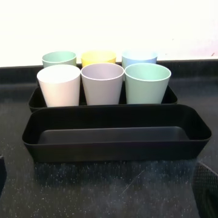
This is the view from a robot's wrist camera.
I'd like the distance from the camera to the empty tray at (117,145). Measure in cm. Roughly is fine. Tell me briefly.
In camera coordinates, the empty tray at (117,145) has a depth of 28 cm.
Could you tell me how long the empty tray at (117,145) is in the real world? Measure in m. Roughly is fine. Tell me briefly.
The longest side of the empty tray at (117,145) is approximately 0.27 m.
